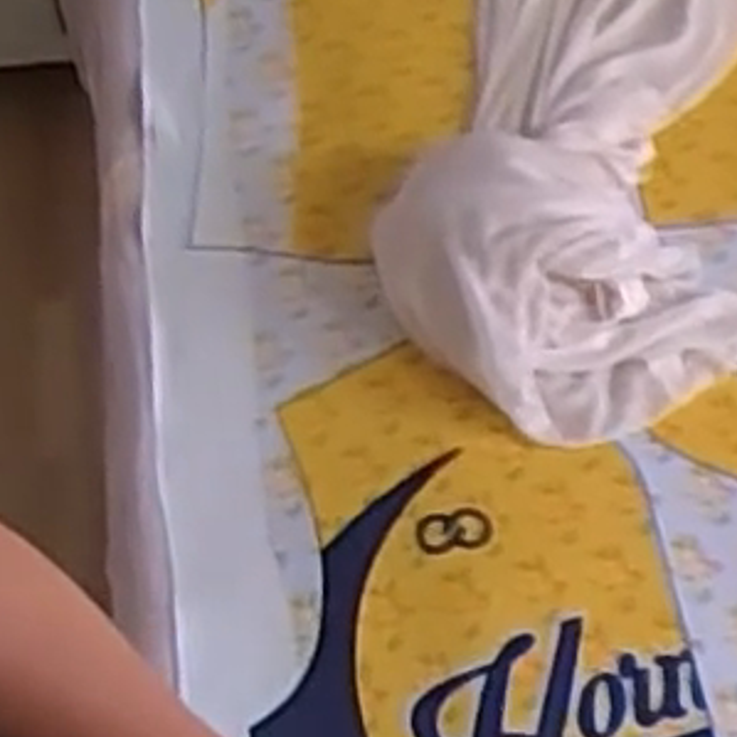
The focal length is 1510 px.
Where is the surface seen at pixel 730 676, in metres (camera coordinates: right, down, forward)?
(0.194, 0.165, 0.810)

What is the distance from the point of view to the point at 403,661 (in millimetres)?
822

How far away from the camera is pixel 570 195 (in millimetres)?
891

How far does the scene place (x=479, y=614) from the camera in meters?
0.82

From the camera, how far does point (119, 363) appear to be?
3.202 ft

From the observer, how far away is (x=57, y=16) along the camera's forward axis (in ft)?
5.18

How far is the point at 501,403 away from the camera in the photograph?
2.916 ft

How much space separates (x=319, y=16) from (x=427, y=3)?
0.08 m

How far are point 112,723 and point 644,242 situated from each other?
2.025 ft

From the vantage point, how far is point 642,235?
905 mm

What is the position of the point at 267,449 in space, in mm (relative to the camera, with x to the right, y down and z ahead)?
(-61, 49, 911)

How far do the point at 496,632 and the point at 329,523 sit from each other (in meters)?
0.12

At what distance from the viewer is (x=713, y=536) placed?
0.85m

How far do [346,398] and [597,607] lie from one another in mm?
197

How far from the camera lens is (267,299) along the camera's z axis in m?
0.96

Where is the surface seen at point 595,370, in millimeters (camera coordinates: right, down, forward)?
(133, 2, 887)

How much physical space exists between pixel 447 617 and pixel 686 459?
0.17 meters

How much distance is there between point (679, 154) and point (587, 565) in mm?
289
